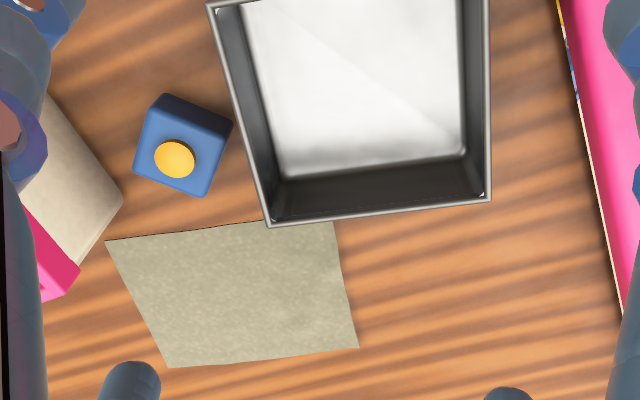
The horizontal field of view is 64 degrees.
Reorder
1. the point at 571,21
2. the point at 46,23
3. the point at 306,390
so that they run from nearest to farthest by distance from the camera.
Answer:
the point at 46,23 → the point at 571,21 → the point at 306,390

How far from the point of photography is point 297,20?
270 mm

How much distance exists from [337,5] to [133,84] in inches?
4.90

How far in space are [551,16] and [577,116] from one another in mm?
61

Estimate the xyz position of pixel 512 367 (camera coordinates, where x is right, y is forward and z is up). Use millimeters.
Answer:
(149, 401, -130)

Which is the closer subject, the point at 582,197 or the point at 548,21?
the point at 548,21

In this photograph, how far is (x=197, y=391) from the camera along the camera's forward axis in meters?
0.435

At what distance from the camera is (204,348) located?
0.406 metres

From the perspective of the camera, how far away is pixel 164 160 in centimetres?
28.1

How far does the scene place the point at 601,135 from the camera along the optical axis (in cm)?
26.8

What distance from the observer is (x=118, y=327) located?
40.0 cm

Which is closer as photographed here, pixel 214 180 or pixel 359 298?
pixel 214 180

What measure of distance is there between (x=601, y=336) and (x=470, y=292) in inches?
4.24

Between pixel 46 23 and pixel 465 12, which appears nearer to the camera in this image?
pixel 46 23

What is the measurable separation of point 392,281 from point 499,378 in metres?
0.132

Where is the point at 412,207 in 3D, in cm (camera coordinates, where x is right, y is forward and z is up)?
(4.8, 26.9, -0.4)

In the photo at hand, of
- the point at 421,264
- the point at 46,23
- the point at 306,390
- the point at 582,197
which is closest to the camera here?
the point at 46,23

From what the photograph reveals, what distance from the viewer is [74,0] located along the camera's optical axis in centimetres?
10.0

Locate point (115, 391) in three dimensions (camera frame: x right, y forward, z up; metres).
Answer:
(-0.062, 0.155, -0.058)

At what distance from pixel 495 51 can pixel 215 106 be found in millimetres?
159

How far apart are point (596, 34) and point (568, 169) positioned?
95mm

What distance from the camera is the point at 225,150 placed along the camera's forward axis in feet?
1.034

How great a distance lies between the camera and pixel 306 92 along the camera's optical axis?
29.0cm
